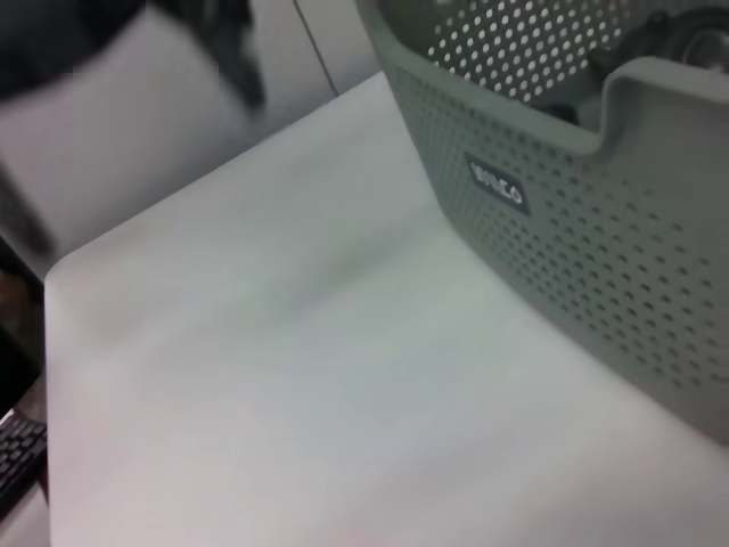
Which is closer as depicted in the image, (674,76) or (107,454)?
(674,76)

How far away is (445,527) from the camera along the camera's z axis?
32.7 centimetres

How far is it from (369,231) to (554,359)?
20.4 centimetres

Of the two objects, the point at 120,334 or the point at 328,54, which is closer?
the point at 120,334

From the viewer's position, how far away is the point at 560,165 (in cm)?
27.1

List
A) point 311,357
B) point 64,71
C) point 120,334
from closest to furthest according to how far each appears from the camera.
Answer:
point 311,357 < point 120,334 < point 64,71

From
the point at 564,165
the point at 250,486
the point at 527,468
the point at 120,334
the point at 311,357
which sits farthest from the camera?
the point at 120,334

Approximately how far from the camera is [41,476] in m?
0.79

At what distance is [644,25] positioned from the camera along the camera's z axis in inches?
19.12

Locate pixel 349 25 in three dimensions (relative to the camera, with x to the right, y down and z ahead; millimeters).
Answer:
(-24, -273, 753)

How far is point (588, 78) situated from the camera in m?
0.53

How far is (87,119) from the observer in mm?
699

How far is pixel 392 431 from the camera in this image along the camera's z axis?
382mm

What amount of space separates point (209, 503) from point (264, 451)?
0.04 metres

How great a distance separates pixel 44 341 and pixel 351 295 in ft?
0.98

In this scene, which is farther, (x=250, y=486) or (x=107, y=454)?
(x=107, y=454)

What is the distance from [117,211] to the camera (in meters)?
0.75

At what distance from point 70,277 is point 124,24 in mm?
251

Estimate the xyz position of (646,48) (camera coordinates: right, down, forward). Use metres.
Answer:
(0.183, -0.152, 0.464)

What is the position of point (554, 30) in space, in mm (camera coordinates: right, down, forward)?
(134, -181, 509)

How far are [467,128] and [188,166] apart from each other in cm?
49.2

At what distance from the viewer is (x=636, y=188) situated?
23.8cm

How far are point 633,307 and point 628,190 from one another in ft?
0.21
